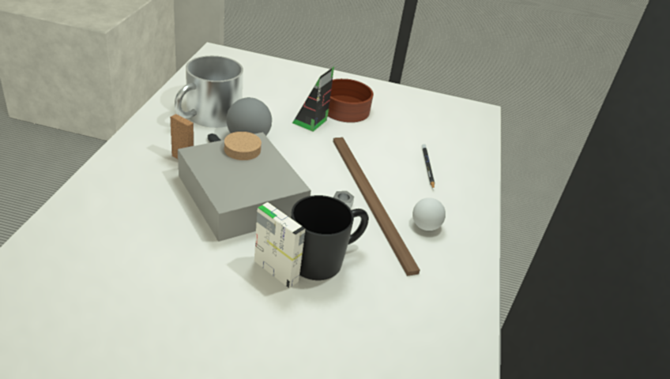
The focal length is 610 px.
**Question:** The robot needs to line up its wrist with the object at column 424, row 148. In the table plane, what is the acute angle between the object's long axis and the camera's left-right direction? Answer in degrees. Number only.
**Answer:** 89

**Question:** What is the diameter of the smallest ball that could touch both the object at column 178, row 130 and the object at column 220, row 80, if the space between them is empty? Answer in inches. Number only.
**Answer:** 2.1

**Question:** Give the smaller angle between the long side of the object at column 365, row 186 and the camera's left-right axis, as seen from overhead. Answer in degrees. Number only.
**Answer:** 72

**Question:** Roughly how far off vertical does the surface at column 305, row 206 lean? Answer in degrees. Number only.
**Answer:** 1

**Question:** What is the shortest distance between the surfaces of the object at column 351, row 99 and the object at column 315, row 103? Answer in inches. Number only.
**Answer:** 0.4

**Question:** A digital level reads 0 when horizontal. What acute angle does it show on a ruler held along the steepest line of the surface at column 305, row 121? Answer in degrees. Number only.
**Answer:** 90

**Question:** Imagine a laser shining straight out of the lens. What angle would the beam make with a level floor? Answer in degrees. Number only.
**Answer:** 37

